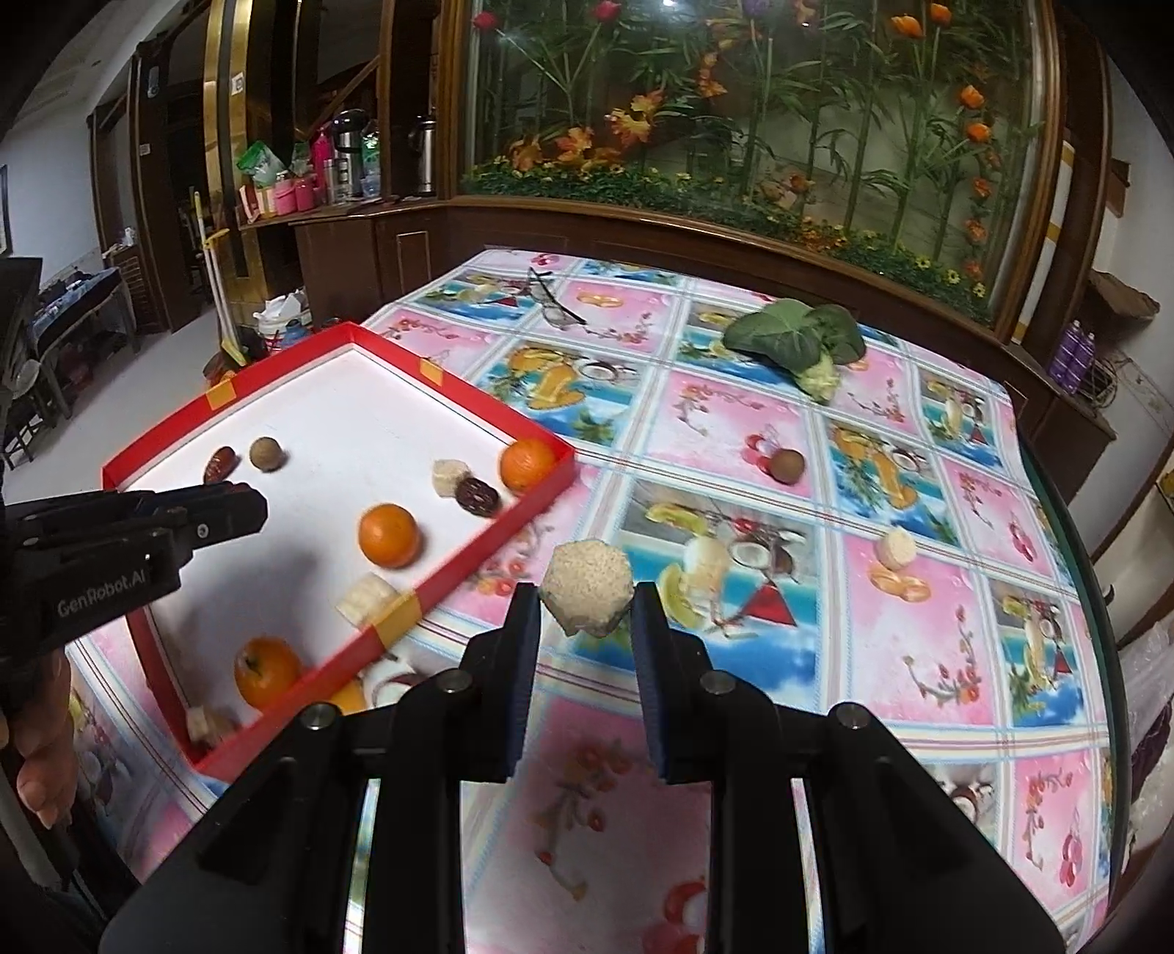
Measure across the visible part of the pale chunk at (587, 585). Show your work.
True span ≈ 2.9 cm
Endpoints: (568, 636), (605, 542)
Apparent span = √((605 − 568)² + (636 − 542)²) = 101 px
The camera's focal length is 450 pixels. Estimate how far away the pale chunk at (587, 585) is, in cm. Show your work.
Depth = focal length × true span / apparent span = 450 × 2.9 / 101 = 12.9 cm
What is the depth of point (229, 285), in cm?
145.8
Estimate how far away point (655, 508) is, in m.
0.257
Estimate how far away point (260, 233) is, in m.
1.285
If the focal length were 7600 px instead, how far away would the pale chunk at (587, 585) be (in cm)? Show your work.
Depth = focal length × true span / apparent span = 7600 × 2.9 / 101 = 218.2 cm
